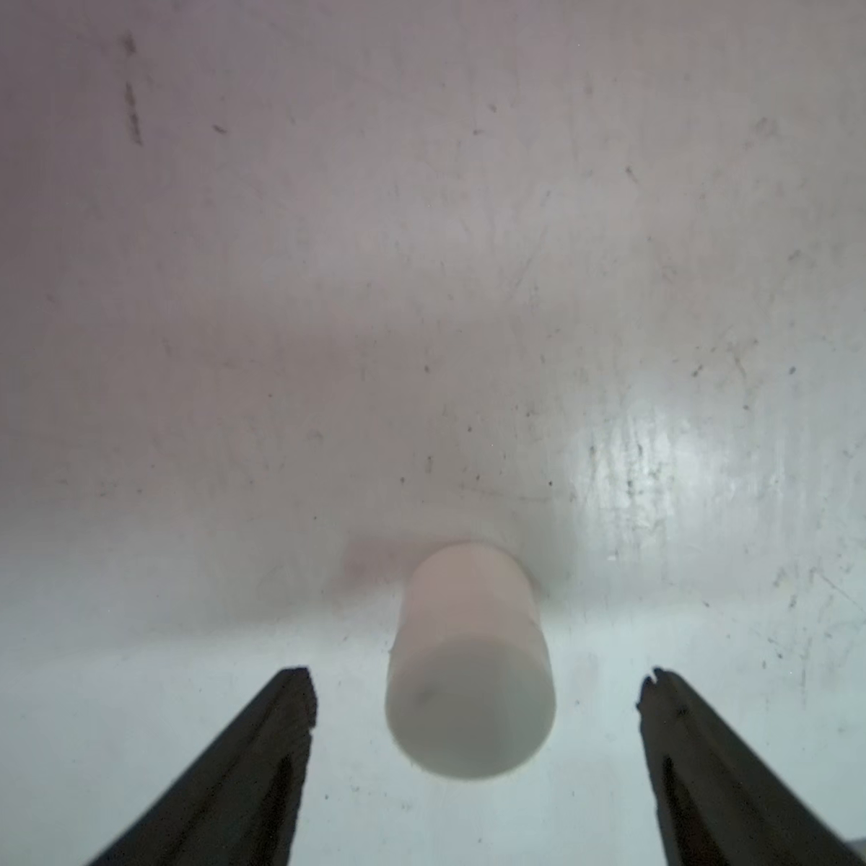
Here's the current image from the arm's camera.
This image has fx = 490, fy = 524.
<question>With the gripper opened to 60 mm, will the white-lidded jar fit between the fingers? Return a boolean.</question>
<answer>true</answer>
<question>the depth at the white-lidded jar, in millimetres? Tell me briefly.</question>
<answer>Roughly 94 mm from the viewpoint.</answer>
